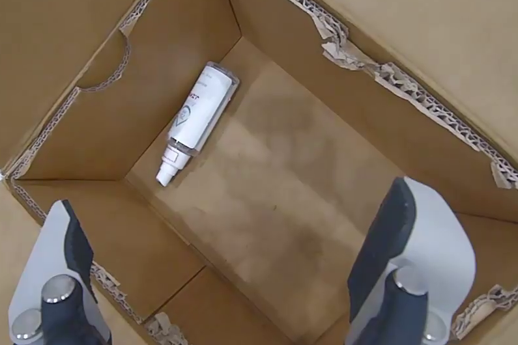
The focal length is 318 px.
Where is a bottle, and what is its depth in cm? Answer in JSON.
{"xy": [196, 119], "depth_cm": 32.2}
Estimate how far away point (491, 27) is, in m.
0.161
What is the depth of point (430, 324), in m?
0.075
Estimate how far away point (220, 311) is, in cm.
29.2
